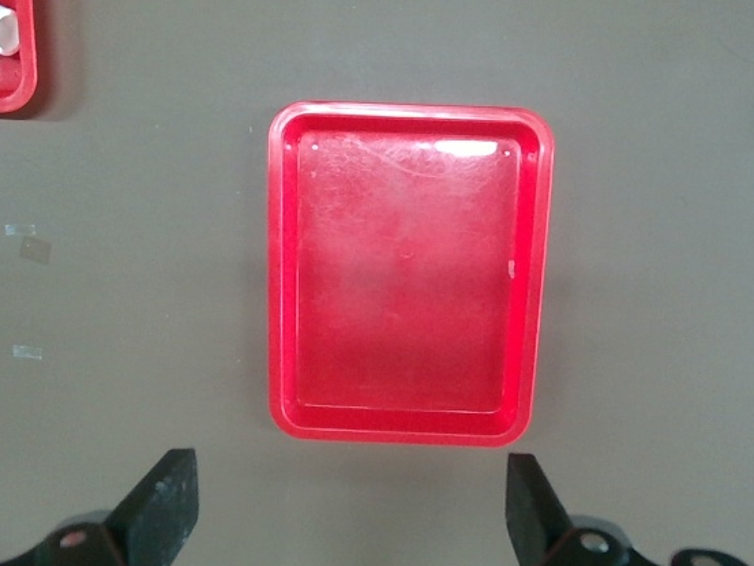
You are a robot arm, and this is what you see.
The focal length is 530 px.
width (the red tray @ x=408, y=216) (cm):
26.3
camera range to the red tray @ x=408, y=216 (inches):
20.7
